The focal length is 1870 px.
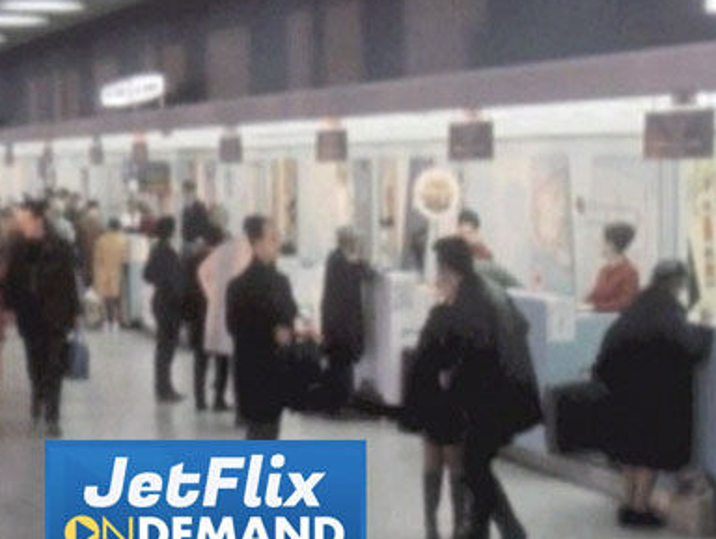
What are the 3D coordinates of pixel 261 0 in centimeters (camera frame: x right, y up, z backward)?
(-77, 216, -1526)

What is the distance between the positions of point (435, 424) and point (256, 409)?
126 centimetres

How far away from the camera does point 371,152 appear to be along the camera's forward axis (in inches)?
800

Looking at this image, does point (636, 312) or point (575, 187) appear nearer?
point (636, 312)

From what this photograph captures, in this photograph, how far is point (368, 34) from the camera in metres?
13.3

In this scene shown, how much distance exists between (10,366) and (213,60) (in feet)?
15.0

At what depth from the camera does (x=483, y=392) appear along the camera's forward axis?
9641 millimetres

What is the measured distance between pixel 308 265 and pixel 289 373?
6.68 m

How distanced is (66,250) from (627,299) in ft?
14.0

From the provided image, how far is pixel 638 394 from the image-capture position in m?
10.3

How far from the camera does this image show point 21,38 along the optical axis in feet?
80.8

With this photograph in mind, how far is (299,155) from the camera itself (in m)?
22.4

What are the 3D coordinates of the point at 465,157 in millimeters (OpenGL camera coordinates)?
(738, 769, -12888)

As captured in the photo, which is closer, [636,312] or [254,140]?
[636,312]

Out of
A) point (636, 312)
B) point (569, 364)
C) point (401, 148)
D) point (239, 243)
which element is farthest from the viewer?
point (401, 148)

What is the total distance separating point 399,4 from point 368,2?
57 centimetres

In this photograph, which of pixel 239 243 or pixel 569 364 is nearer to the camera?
pixel 569 364

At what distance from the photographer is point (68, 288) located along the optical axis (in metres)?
14.5

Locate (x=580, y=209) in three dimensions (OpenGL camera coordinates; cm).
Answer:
(194, 52, -1630)

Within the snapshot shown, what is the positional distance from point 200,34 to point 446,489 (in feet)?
21.7

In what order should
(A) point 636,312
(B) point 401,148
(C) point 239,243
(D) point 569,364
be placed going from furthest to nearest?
1. (B) point 401,148
2. (C) point 239,243
3. (D) point 569,364
4. (A) point 636,312

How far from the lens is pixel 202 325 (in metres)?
15.8

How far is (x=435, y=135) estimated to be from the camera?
17.5 meters
